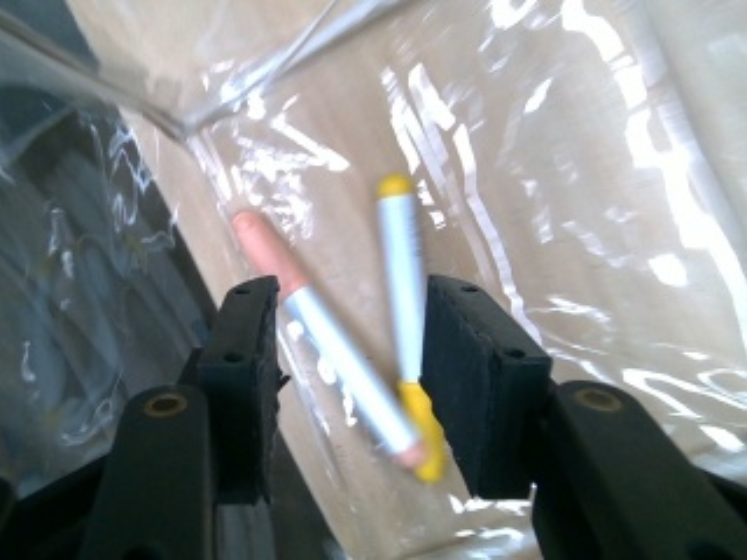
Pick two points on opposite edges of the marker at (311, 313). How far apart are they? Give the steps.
Actual size ≈ 14.5 cm
Edge pixels: (239, 213), (419, 463)
Apparent size = √((419 - 239)² + (463 - 213)²) = 308 px
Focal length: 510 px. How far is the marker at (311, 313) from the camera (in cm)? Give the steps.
Distance = focal length × actual size / apparent size = 510 × 14.5 / 308 = 24.0 cm
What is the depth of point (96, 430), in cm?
26.5
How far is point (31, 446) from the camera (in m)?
0.244
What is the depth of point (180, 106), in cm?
24.5
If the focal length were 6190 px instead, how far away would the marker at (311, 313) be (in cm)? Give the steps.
Distance = focal length × actual size / apparent size = 6190 × 14.5 / 308 = 291.4 cm
